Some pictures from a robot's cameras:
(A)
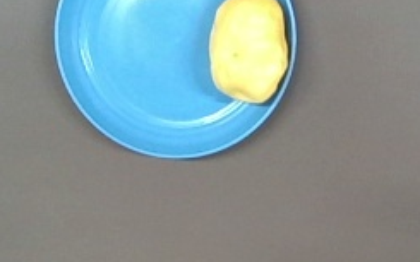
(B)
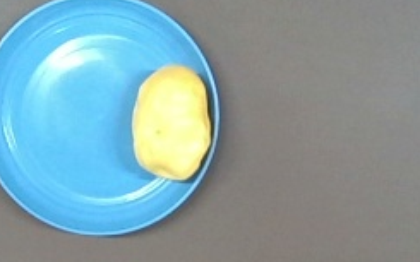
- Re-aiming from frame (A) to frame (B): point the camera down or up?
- up
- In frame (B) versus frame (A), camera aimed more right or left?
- right
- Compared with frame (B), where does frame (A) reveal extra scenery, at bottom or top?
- bottom
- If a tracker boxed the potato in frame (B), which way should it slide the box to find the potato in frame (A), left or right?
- right
